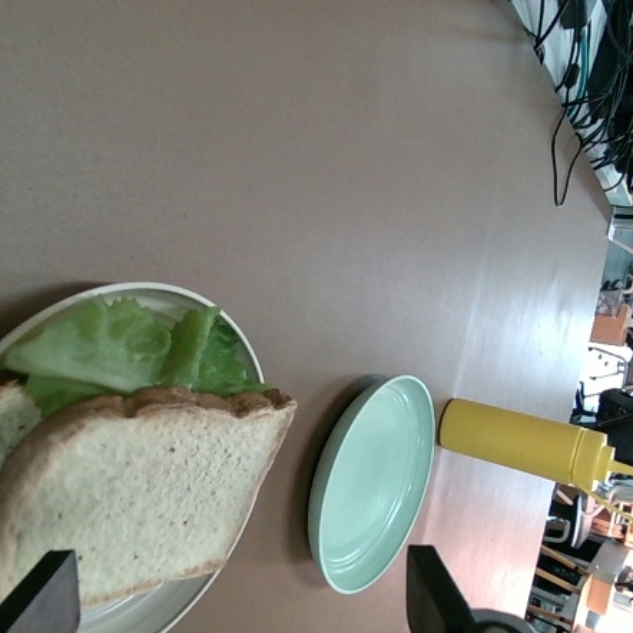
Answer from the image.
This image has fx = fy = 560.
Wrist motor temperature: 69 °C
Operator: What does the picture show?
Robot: It shows a table with bread and lettuce on a white plate, a mint-green dish and a yellow squeeze bottle, seen from a gripper's camera.
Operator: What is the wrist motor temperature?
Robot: The wrist motor temperature is 69 °C.
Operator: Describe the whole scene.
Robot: Sliced bread and green lettuce sit on a white plate on a smooth table, next to an empty mint-green dish and a yellow squeeze bottle. Dark gripper fingers show at the bottom edge. Tangled cables and a cluttered room are visible beyond the table.
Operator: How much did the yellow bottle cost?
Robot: Can't tell from the photo.
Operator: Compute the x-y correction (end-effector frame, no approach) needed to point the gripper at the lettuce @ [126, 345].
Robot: left 57 mm, up 57 mm
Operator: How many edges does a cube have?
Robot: Twelve edges.
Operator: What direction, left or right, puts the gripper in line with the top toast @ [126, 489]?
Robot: left
